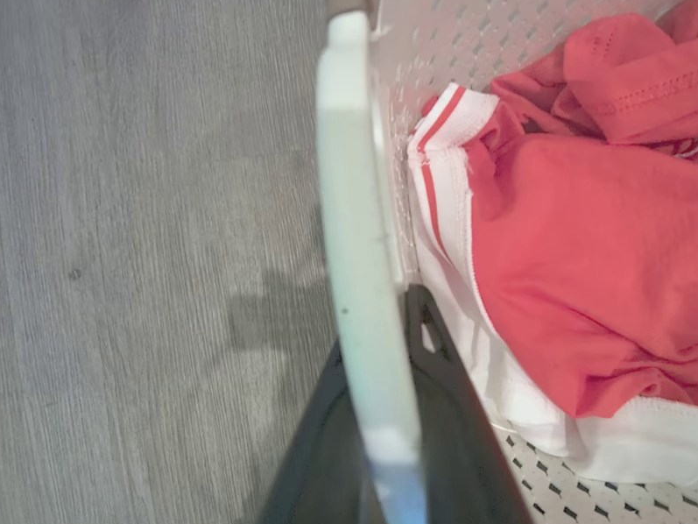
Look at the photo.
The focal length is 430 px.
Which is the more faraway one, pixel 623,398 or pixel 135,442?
In this photo, of pixel 623,398 and pixel 135,442, the more distant one is pixel 135,442.

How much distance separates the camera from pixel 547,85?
The distance between the lens and pixel 547,85 is 6.7 inches.

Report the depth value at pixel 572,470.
The z-distance from the camera to pixel 572,470 is 6.8 inches.

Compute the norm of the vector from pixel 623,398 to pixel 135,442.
The distance separating pixel 623,398 and pixel 135,442 is roughly 15.0 inches.

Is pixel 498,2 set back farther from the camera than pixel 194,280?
No.

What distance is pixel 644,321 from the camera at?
The z-distance from the camera to pixel 644,321 is 6.0 inches.

